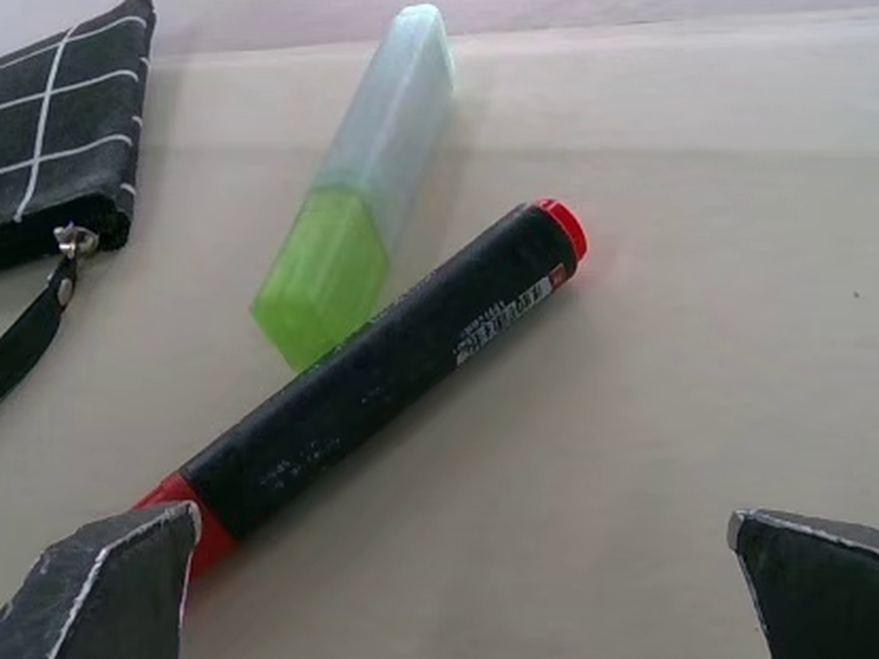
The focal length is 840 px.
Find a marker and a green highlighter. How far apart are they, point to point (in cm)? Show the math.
Marker: pixel (274, 454), depth ≈ 15.5 cm
Green highlighter: pixel (320, 289), depth ≈ 17.1 cm
Difference across the image ≈ 3.4 cm
Depth difference = 17.1 - 15.5 = 1.6 cm
Total distance = √(difference across the image² + depth difference²) = √(3.4² + 1.6²) = 3.8 cm
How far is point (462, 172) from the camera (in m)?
0.203
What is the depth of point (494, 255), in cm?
16.5
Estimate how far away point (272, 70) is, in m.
0.265
